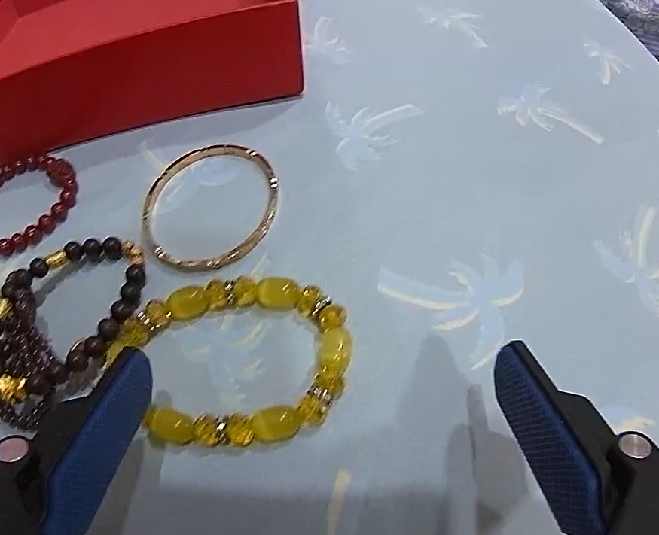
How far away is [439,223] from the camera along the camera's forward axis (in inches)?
6.73

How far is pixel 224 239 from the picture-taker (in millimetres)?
171

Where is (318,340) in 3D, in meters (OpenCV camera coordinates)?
(-0.004, 0.023, 0.148)

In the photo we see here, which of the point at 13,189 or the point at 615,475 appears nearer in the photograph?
the point at 615,475

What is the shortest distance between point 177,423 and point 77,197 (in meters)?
0.117

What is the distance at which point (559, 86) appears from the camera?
0.219 m

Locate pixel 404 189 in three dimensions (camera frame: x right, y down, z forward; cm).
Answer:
(3.0, -3.1, 18.1)

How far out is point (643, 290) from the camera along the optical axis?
15.0 centimetres

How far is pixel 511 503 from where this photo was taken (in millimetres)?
116

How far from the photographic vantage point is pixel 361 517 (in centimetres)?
11.7

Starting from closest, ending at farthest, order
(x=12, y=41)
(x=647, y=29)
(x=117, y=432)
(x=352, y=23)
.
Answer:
(x=117, y=432) → (x=352, y=23) → (x=12, y=41) → (x=647, y=29)

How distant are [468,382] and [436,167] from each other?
92 mm

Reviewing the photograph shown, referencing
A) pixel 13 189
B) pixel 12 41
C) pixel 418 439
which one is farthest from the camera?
pixel 12 41

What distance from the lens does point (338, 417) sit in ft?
0.440

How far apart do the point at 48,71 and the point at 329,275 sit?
0.152 m

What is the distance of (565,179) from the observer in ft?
0.595

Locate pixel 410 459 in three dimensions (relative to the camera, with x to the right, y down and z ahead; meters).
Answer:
(0.023, 0.056, 0.126)

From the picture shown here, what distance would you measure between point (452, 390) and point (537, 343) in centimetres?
3.4

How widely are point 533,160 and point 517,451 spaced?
0.409 feet

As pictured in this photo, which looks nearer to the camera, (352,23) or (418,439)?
(418,439)

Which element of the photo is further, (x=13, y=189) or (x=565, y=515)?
(x=13, y=189)

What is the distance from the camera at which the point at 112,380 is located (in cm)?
9.2

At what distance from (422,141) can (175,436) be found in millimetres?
152
